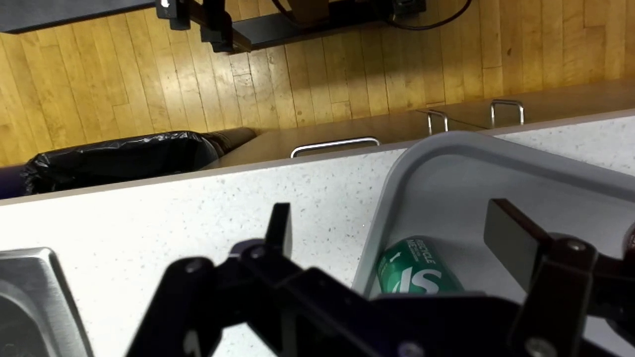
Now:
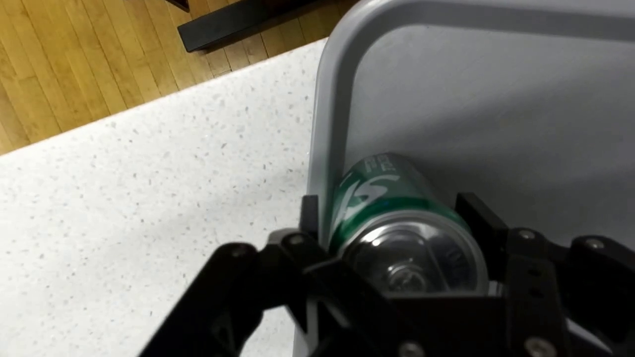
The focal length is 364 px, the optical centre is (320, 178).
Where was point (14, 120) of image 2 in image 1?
[27, 83]
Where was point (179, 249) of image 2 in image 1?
hidden
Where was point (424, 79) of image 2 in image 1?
[456, 190]
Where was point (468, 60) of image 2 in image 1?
[488, 183]
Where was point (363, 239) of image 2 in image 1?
hidden
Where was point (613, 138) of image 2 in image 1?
hidden
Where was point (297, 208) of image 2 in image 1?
[348, 262]
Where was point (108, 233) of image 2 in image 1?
hidden
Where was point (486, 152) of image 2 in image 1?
[488, 247]
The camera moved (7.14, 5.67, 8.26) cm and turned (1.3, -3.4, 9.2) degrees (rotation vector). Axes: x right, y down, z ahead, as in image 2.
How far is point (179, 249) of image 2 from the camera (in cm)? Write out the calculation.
Match in image 1: hidden, so can't triangulate
Depth by eye ≈ 24.9 cm
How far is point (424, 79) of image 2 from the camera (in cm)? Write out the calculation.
Match in image 1: (456, 190)
Lens distortion: small
With the camera's turn undone = (456, 190) rotated by (-1.3, 3.4, -9.2) degrees = (482, 174)
Shift in y = 174 - 79 = 95 px
Pixels from centre = 174 - 178 = -4 px
Depth = (focal length · move down - pixels from centre · move ahead) / shift = (364 · 5.67 - (-4) · 8.26) / 95 = (2063.88 - (-33.04)) / 95 = 2096.92 / 95 = 22.1 cm
